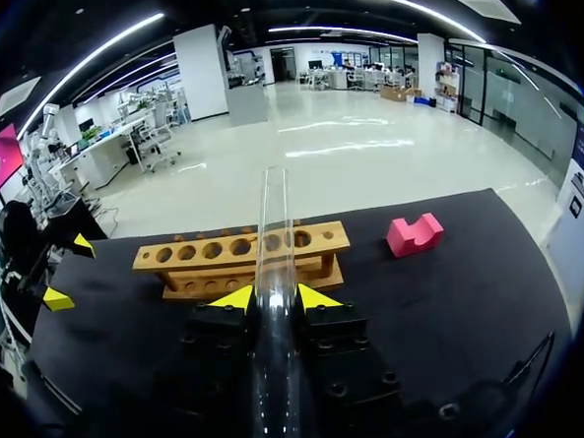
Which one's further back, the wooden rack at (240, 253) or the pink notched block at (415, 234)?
The pink notched block.
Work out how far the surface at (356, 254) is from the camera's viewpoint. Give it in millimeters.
282 millimeters.
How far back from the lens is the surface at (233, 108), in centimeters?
313.8 centimeters.
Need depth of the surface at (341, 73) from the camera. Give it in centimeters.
500.6 centimeters.
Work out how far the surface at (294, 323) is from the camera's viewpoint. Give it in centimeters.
9.0 centimeters.
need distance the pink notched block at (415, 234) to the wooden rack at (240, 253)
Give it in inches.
9.2 inches.
